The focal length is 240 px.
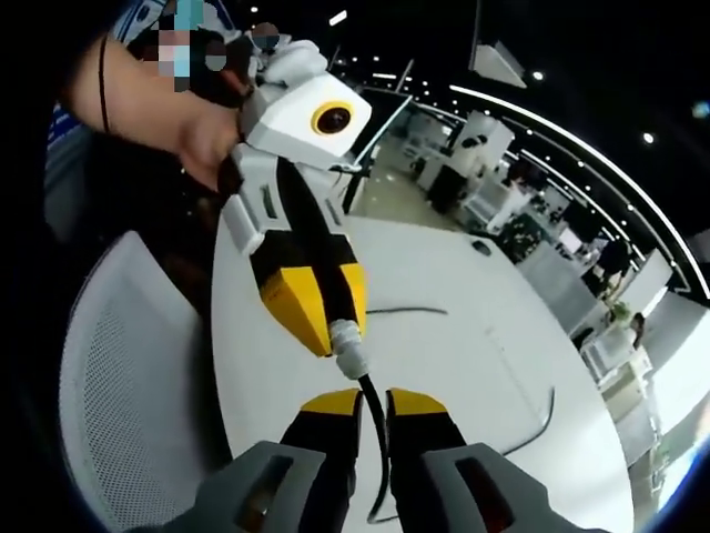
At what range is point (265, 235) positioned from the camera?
0.388 feet

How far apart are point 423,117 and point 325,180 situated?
224.53 inches

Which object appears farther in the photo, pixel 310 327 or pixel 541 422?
pixel 541 422

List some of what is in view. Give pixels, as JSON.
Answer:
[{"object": "cable", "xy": [379, 415]}]

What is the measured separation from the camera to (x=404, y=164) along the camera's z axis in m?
4.334

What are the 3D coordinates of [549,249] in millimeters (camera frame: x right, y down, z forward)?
(898, -128, 883)

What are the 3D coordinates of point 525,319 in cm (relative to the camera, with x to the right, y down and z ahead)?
(54.7, 15.0, 66.1)

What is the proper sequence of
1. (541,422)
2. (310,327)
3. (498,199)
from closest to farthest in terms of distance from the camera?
(310,327) → (541,422) → (498,199)

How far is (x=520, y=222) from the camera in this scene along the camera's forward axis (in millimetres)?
2268

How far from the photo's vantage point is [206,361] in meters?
0.267

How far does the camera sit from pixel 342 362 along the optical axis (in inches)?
4.86

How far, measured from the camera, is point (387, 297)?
0.483 meters

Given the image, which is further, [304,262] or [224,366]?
[224,366]

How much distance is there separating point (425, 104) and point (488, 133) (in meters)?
1.649

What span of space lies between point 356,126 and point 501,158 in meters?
5.813

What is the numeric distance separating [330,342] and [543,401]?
0.626 metres

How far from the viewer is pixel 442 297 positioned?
0.557 meters

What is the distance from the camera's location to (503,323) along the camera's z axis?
58.5cm
